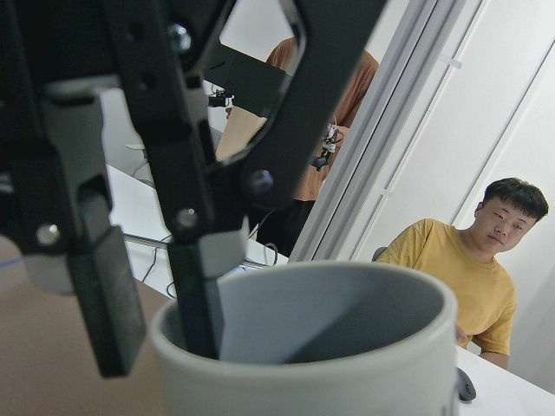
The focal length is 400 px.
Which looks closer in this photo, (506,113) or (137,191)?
(137,191)

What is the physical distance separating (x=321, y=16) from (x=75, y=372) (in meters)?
0.513

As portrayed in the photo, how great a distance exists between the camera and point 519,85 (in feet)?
7.048

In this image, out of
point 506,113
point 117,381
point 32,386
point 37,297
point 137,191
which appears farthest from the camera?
point 506,113

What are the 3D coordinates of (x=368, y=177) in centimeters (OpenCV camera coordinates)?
(11.9, -3.9, 53.2)

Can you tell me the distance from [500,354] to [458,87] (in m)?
1.450

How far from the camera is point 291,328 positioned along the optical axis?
15.5 cm

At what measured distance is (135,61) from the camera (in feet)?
0.270

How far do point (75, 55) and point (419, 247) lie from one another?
151.5 centimetres

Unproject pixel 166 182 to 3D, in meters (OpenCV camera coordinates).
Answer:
(-0.026, -0.006, 0.094)

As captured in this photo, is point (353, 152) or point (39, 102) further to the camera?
point (353, 152)

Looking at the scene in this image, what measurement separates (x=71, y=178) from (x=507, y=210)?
1.485m

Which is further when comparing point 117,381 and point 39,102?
point 117,381

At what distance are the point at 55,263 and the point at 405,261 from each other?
1489 millimetres

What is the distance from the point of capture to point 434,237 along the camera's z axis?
4.857ft

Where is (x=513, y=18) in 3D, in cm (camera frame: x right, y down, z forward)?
(123.9, -99.1, 210.0)

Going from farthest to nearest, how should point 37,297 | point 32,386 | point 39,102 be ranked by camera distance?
point 37,297, point 32,386, point 39,102

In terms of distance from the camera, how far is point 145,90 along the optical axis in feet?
0.278

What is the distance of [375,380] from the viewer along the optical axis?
8.9 cm

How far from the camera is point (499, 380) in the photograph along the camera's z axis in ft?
3.724

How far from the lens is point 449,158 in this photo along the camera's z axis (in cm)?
229.6

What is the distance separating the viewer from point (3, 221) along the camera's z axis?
94 mm

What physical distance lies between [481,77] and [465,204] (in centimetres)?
70.3
